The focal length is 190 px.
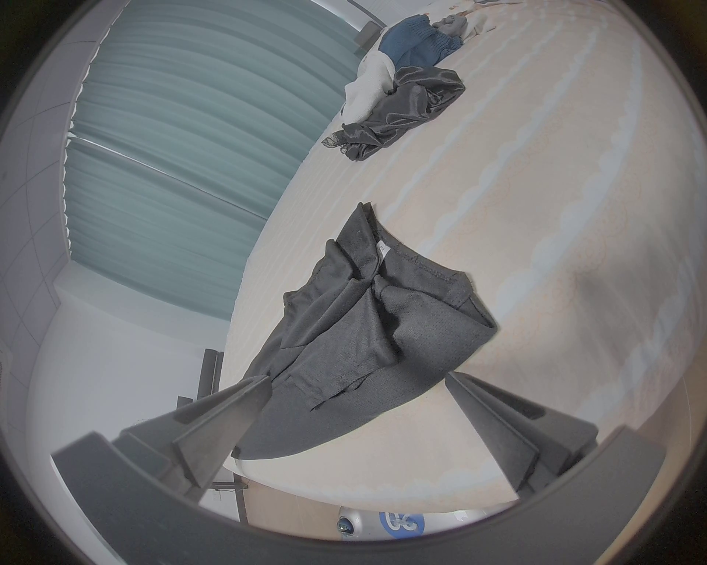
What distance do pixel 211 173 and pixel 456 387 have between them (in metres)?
1.87

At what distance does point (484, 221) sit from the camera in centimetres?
11.5

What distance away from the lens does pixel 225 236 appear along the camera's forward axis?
1.58 m

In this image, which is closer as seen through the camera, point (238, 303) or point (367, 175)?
point (367, 175)

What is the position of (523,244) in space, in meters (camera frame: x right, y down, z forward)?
(0.103, -0.023, 0.090)

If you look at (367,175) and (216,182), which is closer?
(367,175)

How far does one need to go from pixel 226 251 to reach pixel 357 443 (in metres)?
2.05

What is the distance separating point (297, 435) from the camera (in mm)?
182

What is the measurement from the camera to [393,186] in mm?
215

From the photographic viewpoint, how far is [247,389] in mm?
71

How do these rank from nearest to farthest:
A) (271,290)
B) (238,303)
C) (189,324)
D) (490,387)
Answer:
(490,387) → (271,290) → (238,303) → (189,324)

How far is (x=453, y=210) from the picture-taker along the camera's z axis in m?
0.14

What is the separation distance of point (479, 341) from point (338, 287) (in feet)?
0.45

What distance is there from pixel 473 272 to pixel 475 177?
0.279ft

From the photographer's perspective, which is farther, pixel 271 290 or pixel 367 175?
pixel 271 290

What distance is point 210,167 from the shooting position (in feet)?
3.77

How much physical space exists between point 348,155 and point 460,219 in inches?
11.36

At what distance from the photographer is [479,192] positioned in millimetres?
123

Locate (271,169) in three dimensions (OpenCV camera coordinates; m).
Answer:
(-0.652, -0.913, 1.320)

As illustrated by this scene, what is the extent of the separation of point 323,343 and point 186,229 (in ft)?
6.65

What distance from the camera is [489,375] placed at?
0.277ft

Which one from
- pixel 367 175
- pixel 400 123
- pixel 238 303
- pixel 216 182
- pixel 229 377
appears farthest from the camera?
pixel 216 182

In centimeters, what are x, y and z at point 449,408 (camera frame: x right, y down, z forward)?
(5.7, 7.5, 9.3)
